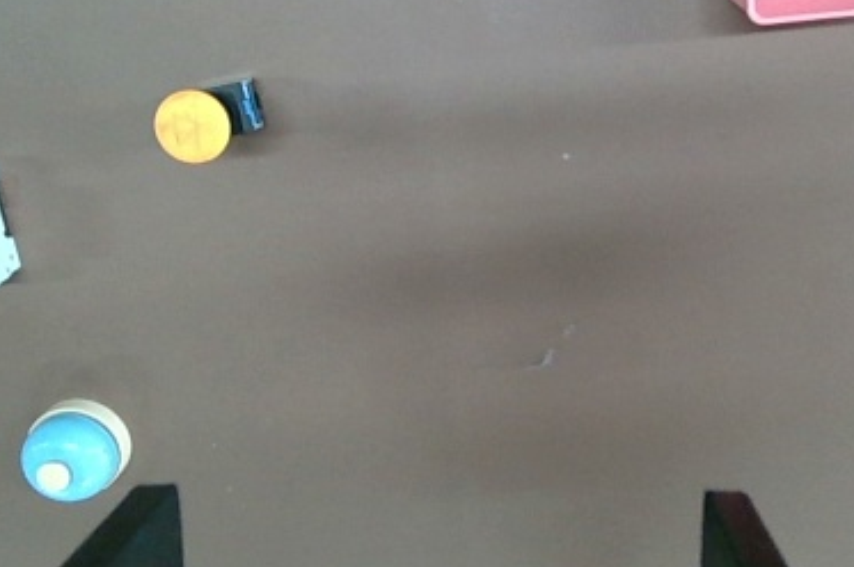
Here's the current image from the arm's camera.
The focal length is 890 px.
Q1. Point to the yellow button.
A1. (202, 124)

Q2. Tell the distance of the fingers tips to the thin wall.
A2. Not in view.

